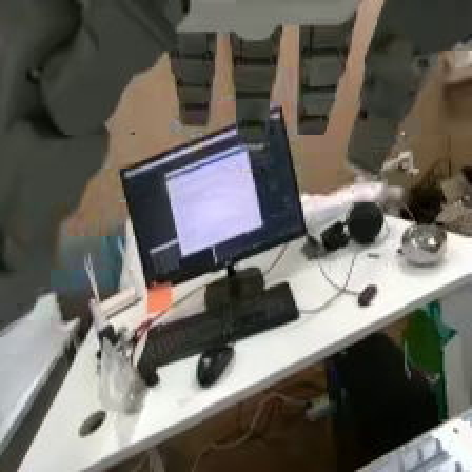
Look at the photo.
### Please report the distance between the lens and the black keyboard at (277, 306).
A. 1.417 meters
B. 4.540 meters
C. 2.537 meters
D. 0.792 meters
D.

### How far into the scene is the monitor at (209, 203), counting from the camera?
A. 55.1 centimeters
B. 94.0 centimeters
B.

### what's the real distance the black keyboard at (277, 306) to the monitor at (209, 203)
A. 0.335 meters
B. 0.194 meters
A.

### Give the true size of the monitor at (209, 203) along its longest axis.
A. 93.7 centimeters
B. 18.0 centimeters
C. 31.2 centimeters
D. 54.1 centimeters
D.

